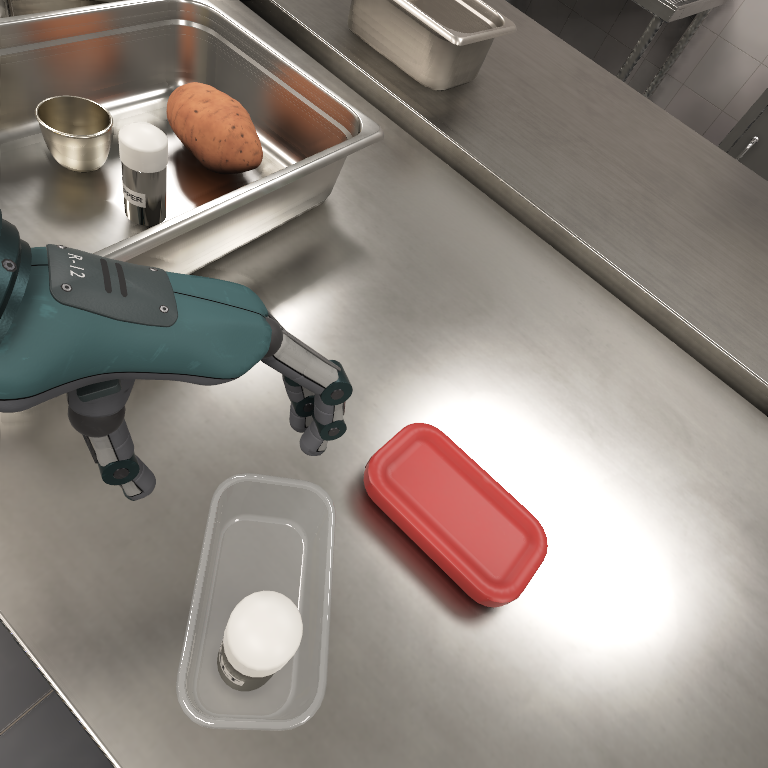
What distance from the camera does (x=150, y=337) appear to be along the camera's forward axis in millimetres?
196

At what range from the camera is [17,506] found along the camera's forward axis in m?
0.413

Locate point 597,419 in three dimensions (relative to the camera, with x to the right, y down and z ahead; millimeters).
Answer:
(245, 41, 648)

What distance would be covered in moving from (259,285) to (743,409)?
63.5 cm

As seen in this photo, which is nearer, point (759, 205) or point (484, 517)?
point (484, 517)

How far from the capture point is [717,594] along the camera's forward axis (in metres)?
0.559

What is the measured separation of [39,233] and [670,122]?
117.6 centimetres

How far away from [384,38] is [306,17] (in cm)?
13.8

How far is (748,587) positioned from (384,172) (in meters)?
0.667

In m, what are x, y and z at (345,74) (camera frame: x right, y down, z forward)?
(-0.062, -0.499, 0.911)

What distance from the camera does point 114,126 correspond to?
68.1cm

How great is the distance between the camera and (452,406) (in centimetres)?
59.3

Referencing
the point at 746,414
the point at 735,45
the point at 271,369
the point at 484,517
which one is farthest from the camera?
the point at 735,45

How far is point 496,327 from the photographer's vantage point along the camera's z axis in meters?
0.685

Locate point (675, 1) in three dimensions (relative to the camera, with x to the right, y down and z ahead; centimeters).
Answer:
(92.9, -122.0, 180.2)

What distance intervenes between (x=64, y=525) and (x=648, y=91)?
9.202 feet

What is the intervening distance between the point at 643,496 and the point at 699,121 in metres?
2.472

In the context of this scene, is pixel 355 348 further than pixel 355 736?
Yes

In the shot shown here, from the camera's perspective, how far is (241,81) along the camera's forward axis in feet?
2.390

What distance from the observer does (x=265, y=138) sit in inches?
29.44

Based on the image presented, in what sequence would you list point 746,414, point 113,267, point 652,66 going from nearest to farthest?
point 113,267, point 746,414, point 652,66

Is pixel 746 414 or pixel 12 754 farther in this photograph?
pixel 12 754

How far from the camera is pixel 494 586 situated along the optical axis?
0.462 metres
